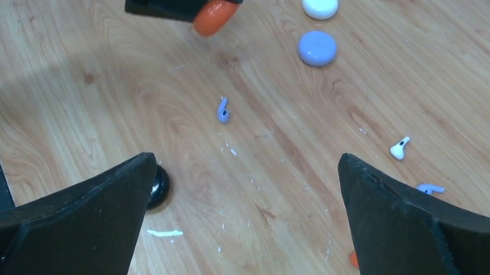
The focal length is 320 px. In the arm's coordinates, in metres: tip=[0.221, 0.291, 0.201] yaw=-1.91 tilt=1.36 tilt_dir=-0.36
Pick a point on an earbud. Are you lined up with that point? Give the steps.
Earbud: pixel (397, 150)
Where the gripper would land, going straight down: (238, 229)
Gap right in the picture ~ 0.175 m
Gap up in the picture ~ 0.084 m
Picture right, in the arm's axes = (cos(yaw), sin(yaw)) = (cos(-1.91), sin(-1.91)) = (-0.333, -0.943)
Picture up, in the arm's axes = (-sin(yaw), cos(yaw)) = (0.943, -0.333)
Move = gap right * picture right + gap up * picture up = 0.175 * (-0.333, -0.943) + 0.084 * (0.943, -0.333) = (0.021, -0.193) m
Target = tip + move = (0.221, 0.291) + (0.021, -0.193) = (0.242, 0.098) m
Distance to move = sqrt(0.021**2 + (-0.193)**2) = 0.194 m
Lined up (within 0.02 m)? 0.194 >= 0.02, so no
